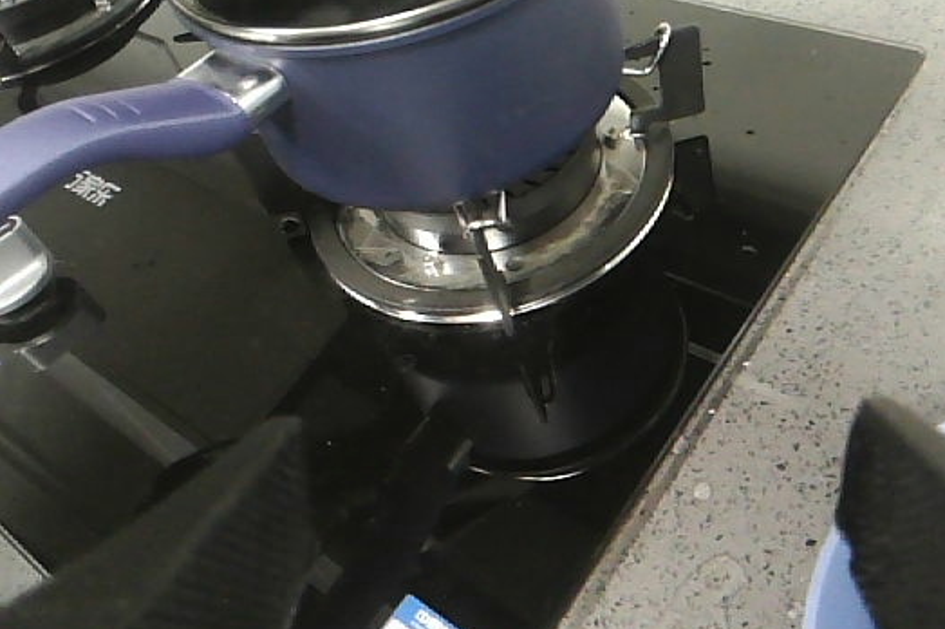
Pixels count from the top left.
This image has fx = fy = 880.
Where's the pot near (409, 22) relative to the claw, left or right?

left

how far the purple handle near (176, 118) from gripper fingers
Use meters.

around 0.208 m

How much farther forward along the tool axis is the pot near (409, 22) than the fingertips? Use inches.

around 6.9 in

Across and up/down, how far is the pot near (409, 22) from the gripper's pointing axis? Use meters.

left: 0.051 m / up: 0.036 m

